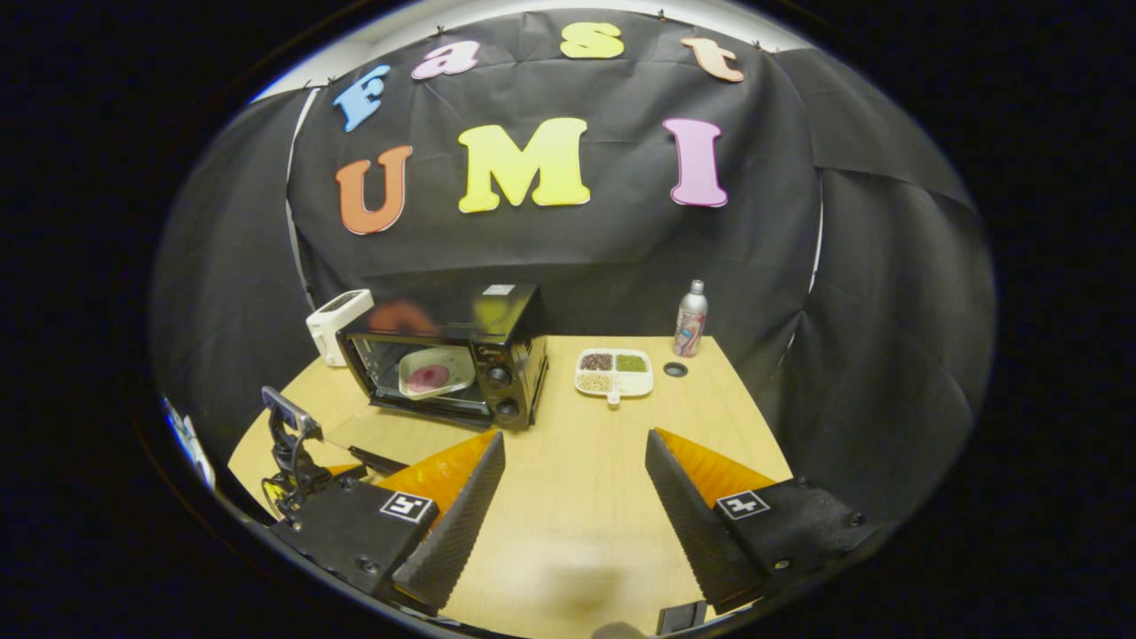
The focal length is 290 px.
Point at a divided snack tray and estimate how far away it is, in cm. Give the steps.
Pixel: (601, 380)
Opposite edges: (574, 375), (652, 378)
Size in the image = √((652 − 574)² + (378 − 375)²) = 78 px
Actual size ≈ 16.0 cm
Depth = focal length × actual size ÷ size in the image = 290 × 16.0 ÷ 78 = 59.5 cm
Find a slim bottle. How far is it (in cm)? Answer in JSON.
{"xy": [692, 307], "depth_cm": 59.3}
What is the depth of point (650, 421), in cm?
45.7
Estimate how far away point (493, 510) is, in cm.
29.8
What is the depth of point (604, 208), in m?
0.695
